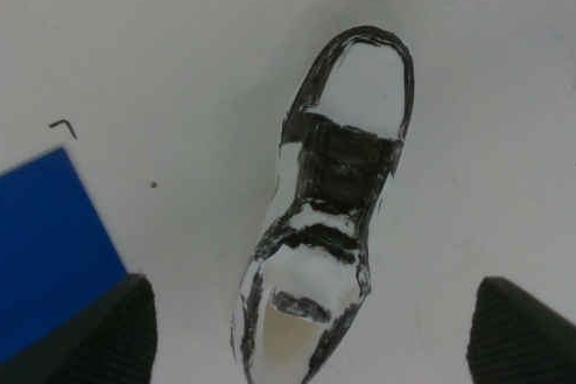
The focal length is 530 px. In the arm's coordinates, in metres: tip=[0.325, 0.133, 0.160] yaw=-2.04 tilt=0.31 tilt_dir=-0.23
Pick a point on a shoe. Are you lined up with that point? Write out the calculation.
Shoe: at (306, 278)
Spot straight below the gripper: (319, 245)
Gap right in the picture ≈ -0.005 m
Gap up in the picture ≈ -0.012 m
Picture right, in the arm's axes = (cos(yaw), sin(yaw)) = (cos(-2.04), sin(-2.04)) = (-0.452, -0.892)
Picture up, in the arm's axes = (-sin(yaw), cos(yaw)) = (0.892, -0.452)
Move = gap right * picture right + gap up * picture up = -0.005 * (-0.452, -0.892) + (-0.012) * (0.892, -0.452) = (-0.008, 0.010) m
Goal = tip + move = (0.325, 0.133) + (-0.008, 0.010) = (0.317, 0.143) m
Distance to move = sqrt((-0.008)^2 + 0.010^2) = 0.013 m
Lined up (within 0.02 m)? 0.013 < 0.02, so yes
